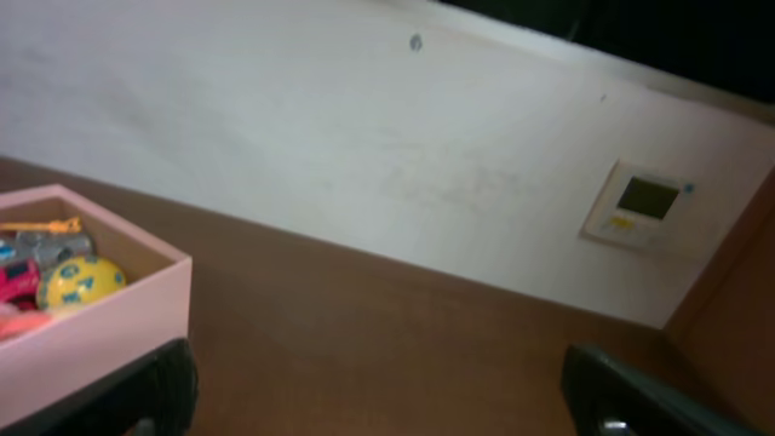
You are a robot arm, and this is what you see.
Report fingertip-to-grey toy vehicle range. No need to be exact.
About 415 millimetres straight-line.

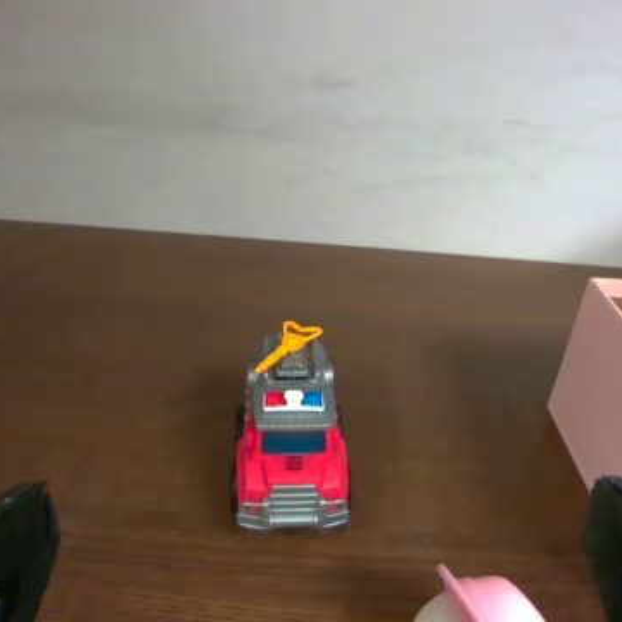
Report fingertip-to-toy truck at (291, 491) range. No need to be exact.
About 191 millimetres straight-line.

